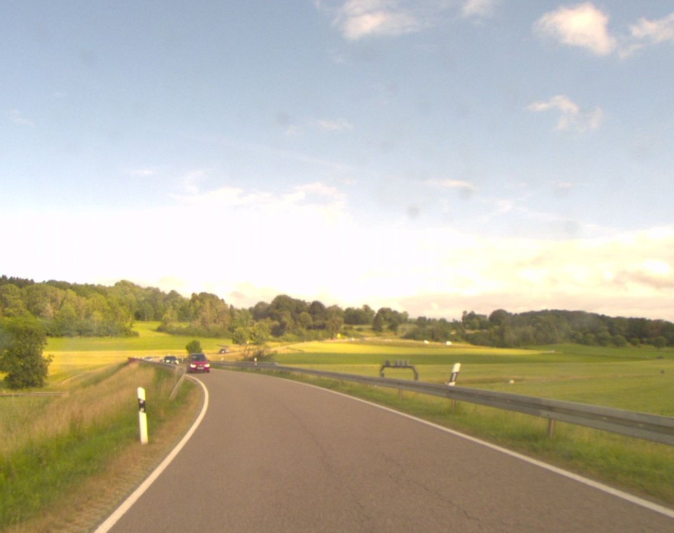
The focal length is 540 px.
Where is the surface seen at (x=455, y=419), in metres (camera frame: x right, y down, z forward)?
(2.61, 3.43, 11.93)

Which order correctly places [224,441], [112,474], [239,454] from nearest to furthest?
[112,474] < [239,454] < [224,441]

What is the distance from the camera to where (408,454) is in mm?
8420

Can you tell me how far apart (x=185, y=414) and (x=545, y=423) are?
33.4ft

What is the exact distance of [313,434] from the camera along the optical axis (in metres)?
10.9

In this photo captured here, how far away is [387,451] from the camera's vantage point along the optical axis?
873 cm

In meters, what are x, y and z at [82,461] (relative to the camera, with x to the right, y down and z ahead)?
(-4.36, 3.24, 8.40)

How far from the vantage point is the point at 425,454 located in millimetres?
8451

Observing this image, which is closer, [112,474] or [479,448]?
[112,474]

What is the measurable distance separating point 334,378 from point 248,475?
17392 mm

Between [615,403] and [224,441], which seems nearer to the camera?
[224,441]

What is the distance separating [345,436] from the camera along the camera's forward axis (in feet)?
34.1

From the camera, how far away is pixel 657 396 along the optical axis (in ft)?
237

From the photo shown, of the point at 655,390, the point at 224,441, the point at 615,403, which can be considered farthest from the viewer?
the point at 655,390

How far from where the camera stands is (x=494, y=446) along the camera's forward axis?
894 cm

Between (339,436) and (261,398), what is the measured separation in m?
10.2

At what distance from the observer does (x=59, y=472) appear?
781cm

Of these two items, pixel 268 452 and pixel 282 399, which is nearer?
pixel 268 452

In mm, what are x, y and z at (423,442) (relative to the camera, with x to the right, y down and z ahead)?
(1545, 3194, 9606)

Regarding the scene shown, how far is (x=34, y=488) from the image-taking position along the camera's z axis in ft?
22.6

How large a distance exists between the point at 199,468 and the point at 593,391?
80030 millimetres

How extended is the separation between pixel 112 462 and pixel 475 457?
5.82 m

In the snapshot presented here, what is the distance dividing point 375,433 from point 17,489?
22.0ft
